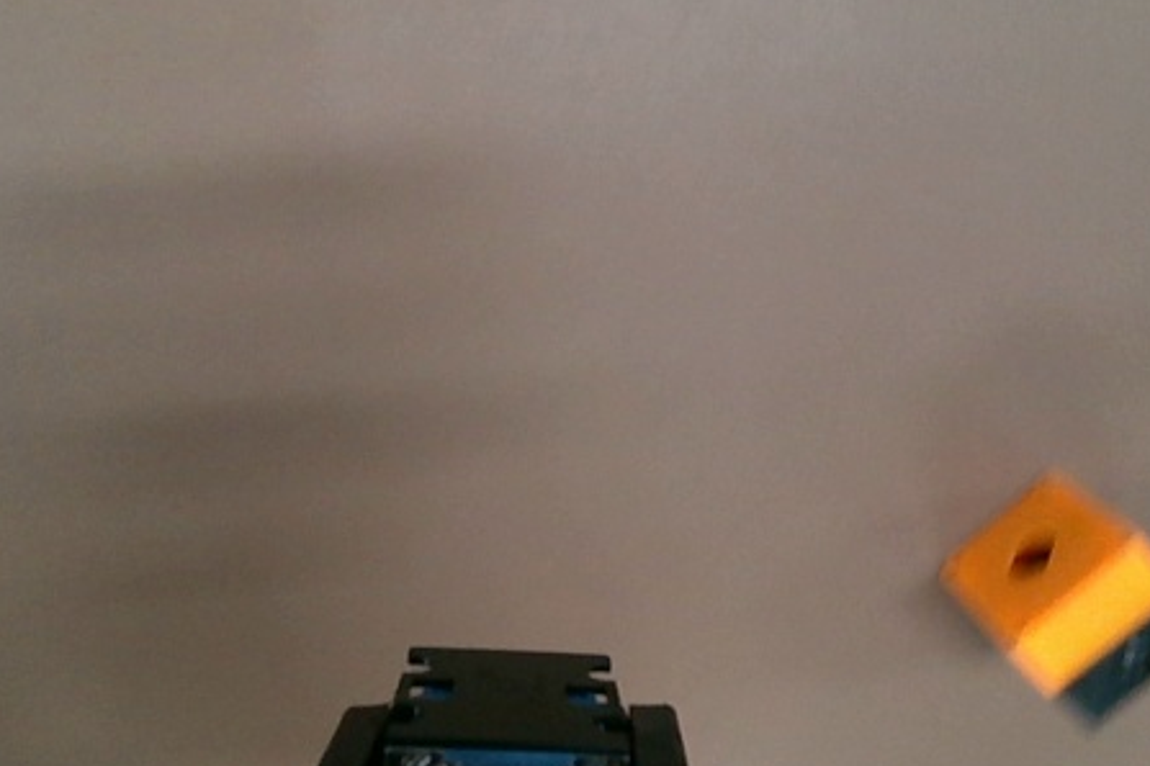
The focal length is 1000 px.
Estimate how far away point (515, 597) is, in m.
0.483
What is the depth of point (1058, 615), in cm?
42.2
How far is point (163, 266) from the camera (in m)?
0.422
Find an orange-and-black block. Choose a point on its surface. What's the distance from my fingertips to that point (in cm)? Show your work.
Where the fingertips would meet: pixel (509, 757), depth ≈ 16.4 cm
Orange-and-black block: pixel (1063, 582), depth ≈ 42.8 cm
Forward = object depth - fingertip depth = 42.8 - 16.4 = 26.4 cm
Right of the fingertips ≈ 22.2 cm
Down from the fingertips ≈ 2.1 cm
Total distance = √(forward² + right² + down²) = √(26.4² + 22.2² + 2.1²) = 34.6 cm
